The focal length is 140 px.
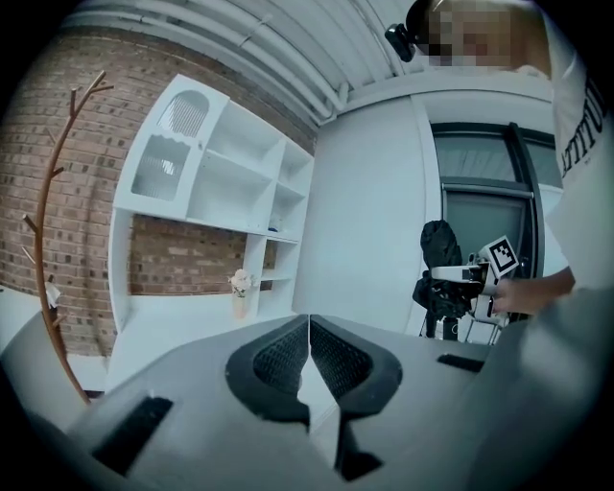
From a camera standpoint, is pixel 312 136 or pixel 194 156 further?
pixel 312 136

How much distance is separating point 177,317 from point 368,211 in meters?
1.375

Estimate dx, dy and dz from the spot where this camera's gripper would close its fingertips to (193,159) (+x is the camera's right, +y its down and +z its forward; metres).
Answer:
(-0.462, -0.402, 0.341)

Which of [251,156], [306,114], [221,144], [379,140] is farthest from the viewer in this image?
[306,114]

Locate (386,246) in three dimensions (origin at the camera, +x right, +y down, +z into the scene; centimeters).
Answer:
(55.0, 1.1, 91.6)

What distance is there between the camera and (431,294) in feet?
0.869

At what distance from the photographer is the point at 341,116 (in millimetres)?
1278

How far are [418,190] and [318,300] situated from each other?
3.758 feet

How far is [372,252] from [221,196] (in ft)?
3.474

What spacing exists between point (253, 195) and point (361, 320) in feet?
3.804

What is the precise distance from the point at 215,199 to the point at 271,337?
0.906 meters

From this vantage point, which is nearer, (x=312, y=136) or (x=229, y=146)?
(x=229, y=146)

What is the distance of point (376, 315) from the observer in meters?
0.891

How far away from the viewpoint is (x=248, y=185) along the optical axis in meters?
0.874

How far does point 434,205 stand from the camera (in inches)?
28.05

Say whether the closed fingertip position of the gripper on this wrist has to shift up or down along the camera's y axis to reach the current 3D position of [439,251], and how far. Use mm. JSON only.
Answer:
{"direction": "up", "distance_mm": 40}

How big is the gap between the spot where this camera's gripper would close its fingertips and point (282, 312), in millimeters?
919

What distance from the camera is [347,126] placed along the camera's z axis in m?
1.209

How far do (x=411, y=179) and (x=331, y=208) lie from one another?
666 mm

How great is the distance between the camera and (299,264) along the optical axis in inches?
55.44

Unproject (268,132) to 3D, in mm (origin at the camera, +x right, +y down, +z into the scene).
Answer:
(-229, -694, 747)

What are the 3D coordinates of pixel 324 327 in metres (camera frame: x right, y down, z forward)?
(0.013, 0.055, 0.089)

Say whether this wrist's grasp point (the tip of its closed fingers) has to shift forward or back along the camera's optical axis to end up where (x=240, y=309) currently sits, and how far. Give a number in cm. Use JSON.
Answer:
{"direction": "forward", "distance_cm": 64.4}

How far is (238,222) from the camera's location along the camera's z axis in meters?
0.875

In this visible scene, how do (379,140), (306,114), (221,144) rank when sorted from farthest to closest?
(306,114) > (379,140) > (221,144)

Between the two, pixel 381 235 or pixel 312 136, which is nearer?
pixel 381 235

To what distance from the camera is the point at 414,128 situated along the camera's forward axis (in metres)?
0.800
